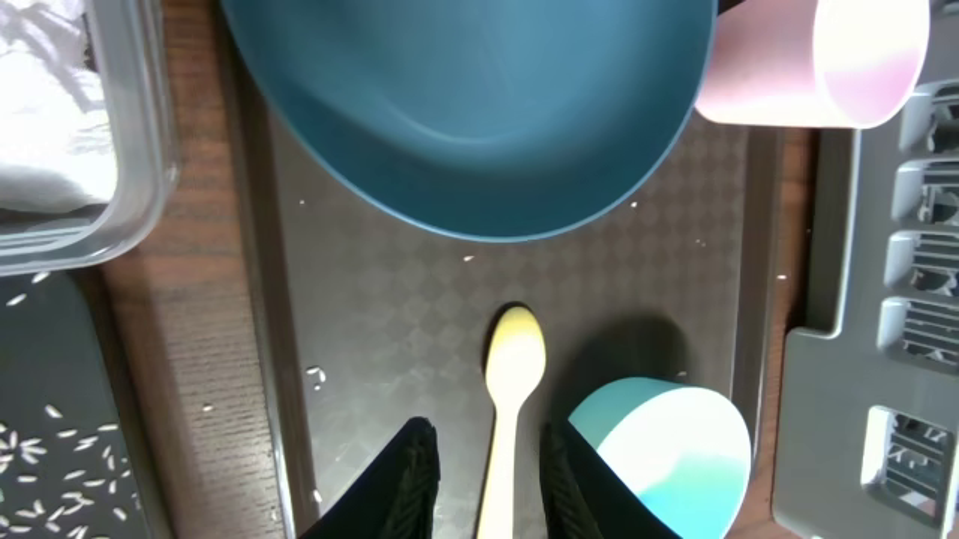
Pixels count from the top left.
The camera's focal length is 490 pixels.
**Question:** Advance the TCP 70 mm along its approach direction: would it remain short of the light blue plastic cup?
**Answer:** yes

**Question:** Tell me the sideways distance I'd have to cover to line up with the light blue plastic cup. (Unit: millimeters)
**Answer:** right by 115 mm

